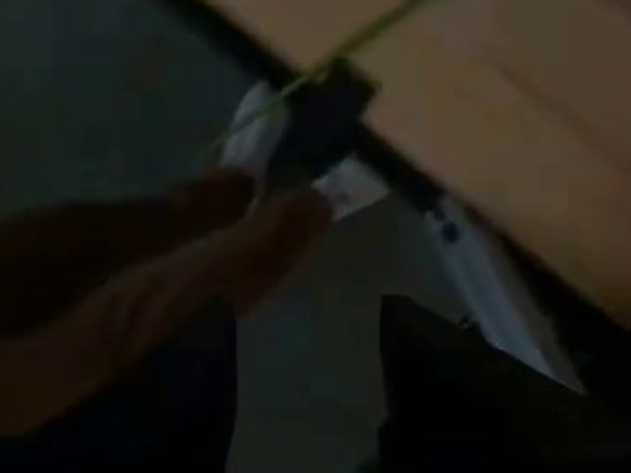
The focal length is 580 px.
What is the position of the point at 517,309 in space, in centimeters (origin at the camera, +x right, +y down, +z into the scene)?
(9.1, 3.3, 27.7)

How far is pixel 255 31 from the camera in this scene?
12.38 inches

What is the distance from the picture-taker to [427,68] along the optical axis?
286 millimetres

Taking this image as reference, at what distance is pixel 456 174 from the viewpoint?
303 mm

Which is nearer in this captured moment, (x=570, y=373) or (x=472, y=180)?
(x=570, y=373)

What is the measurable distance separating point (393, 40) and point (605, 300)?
0.536 ft

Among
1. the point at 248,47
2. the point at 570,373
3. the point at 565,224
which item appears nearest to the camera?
the point at 570,373

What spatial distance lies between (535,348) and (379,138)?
127 millimetres

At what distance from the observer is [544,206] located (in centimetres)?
29.2

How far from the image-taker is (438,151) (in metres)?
0.302

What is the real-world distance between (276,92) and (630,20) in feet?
0.558

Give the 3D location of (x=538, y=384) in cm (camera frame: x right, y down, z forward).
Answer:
(2.7, 1.8, 7.4)

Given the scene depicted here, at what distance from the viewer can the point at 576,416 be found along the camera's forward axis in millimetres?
66

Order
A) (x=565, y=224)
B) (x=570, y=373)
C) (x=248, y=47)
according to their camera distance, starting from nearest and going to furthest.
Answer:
(x=570, y=373)
(x=565, y=224)
(x=248, y=47)

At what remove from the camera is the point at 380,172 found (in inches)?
12.55

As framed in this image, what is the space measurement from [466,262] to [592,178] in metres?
0.069

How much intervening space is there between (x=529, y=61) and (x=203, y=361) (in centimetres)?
24.0

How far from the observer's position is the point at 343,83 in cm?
30.5

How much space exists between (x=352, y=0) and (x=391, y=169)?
88mm

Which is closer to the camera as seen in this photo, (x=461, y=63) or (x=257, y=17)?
(x=461, y=63)

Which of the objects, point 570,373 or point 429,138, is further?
point 429,138

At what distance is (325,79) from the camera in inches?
12.18

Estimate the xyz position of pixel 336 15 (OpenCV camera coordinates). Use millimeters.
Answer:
(10, -112, 293)
